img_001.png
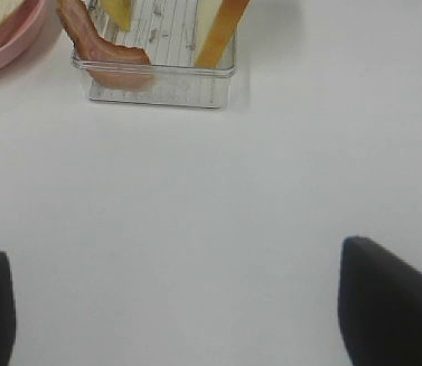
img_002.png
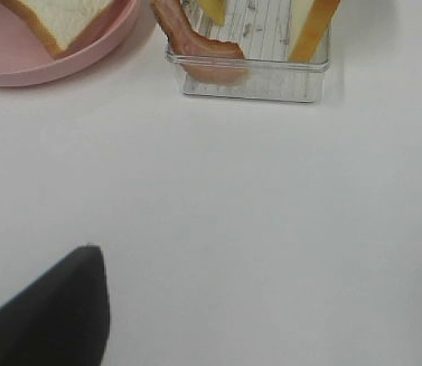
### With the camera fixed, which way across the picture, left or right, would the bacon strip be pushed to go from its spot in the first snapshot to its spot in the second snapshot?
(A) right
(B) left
(A) right

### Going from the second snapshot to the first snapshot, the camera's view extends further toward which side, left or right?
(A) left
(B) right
(B) right

